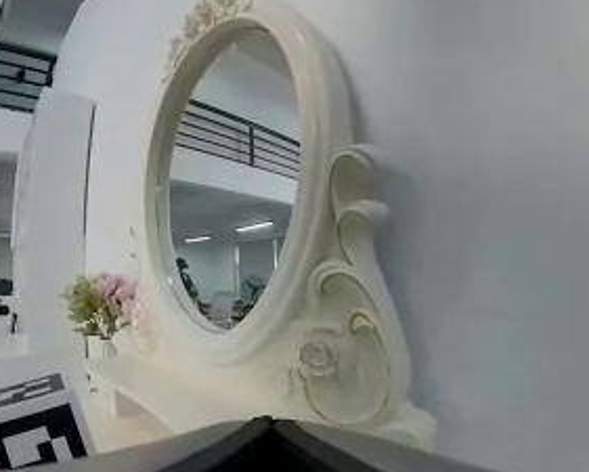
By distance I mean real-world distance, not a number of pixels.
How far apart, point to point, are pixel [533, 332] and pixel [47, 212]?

154.8 cm

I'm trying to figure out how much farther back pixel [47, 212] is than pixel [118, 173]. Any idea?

17.6 cm

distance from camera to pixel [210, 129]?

61.8 cm

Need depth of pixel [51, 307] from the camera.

109.0 cm

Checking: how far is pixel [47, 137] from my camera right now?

114.6 cm

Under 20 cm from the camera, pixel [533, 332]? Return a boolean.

false

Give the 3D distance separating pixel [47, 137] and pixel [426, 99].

148.9 cm

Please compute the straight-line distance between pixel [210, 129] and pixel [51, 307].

108.8 cm

